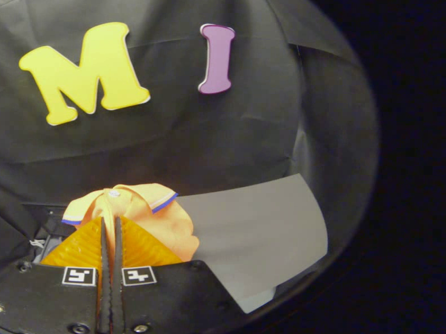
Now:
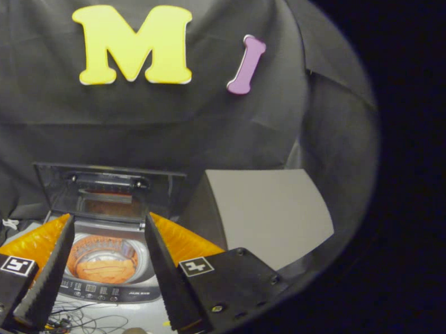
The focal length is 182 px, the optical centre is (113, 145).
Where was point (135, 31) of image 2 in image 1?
[77, 64]
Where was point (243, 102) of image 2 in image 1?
[227, 99]
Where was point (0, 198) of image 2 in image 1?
[24, 223]
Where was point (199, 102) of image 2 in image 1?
[172, 113]
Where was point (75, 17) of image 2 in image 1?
[22, 66]
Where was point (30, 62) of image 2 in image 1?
[7, 112]
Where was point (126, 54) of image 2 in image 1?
[77, 90]
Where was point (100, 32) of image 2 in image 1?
[48, 75]
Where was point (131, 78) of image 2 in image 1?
[90, 111]
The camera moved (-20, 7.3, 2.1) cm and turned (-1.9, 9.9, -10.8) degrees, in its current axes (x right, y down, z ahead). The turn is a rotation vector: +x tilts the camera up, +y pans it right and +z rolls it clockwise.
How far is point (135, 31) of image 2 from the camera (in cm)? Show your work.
In image 1: (77, 64)
Lens distortion: too large to triangulate
Depth by eye ≈ 43.8 cm
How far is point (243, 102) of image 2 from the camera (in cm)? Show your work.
In image 1: (227, 99)
Lens distortion: too large to triangulate
Depth by eye ≈ 57.5 cm
